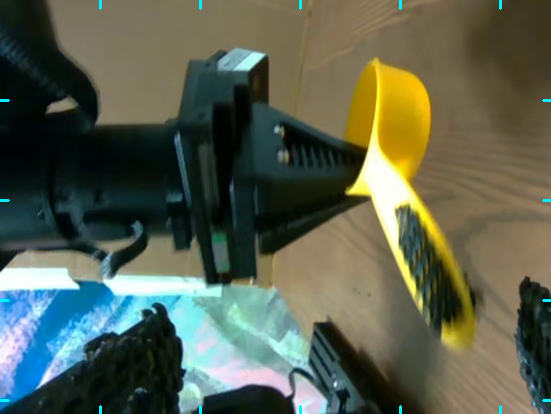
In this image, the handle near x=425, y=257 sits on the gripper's right.
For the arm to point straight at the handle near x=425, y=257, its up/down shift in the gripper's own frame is 0.012 meters up.
